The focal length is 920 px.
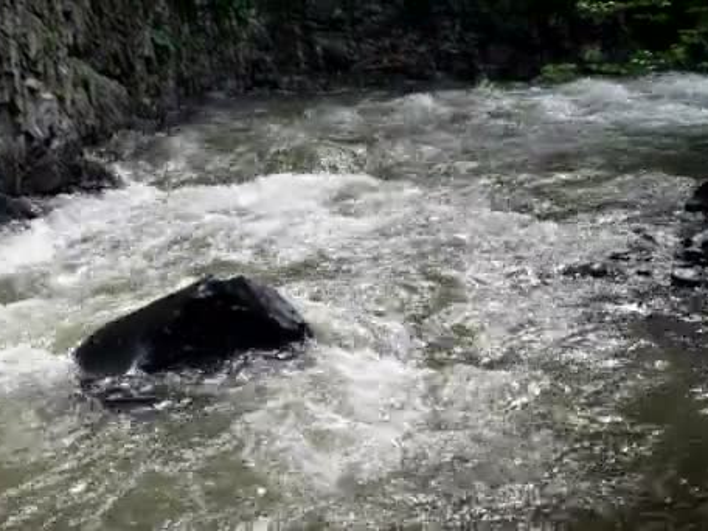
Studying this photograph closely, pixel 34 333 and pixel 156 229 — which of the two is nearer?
pixel 34 333

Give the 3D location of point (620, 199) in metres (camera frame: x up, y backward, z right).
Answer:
(0.62, -8.59, 2.49)

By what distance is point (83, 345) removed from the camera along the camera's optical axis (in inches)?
227

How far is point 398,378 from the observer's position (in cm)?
549

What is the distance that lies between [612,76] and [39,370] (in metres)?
11.1

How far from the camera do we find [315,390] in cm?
532

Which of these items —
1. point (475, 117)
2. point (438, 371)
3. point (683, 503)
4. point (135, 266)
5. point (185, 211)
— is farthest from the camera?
point (475, 117)

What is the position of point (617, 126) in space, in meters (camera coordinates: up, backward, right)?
(1.71, -11.32, 3.24)

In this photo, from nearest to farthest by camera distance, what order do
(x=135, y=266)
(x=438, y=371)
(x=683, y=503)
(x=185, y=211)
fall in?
(x=683, y=503) < (x=438, y=371) < (x=135, y=266) < (x=185, y=211)

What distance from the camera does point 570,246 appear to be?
7480 mm

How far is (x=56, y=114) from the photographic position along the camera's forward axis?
993cm

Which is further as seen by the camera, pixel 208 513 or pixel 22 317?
pixel 22 317

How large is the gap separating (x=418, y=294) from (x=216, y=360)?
67.6 inches

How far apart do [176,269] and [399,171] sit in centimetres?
352

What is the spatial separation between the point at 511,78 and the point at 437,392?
10713mm

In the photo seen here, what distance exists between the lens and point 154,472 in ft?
15.1

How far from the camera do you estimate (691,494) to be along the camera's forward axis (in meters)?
4.22

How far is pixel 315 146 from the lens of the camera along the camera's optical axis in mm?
11039

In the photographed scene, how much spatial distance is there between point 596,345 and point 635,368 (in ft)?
1.20

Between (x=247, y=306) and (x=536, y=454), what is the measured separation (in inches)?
82.1

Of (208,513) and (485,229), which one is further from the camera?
(485,229)

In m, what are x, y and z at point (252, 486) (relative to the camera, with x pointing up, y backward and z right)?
(-1.07, -4.44, -0.49)
